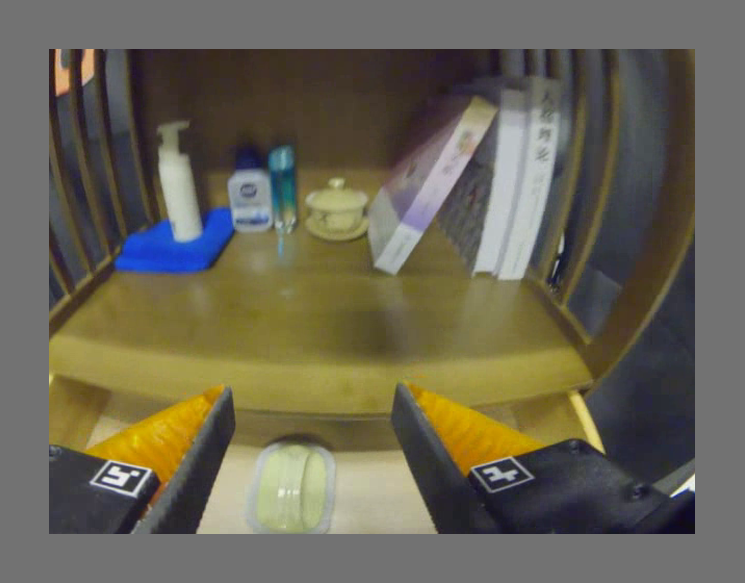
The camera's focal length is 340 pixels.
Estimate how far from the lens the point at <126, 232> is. 14.4 inches.
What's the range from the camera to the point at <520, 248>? 14.4 inches.
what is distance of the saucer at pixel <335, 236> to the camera 16.9 inches.
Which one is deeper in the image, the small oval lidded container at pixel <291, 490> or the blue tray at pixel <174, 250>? The blue tray.
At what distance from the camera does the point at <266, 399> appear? 8.8 inches.
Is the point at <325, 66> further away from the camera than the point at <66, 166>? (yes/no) Yes.
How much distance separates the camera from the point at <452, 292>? 14.0 inches.
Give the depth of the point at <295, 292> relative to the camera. 13.3 inches.
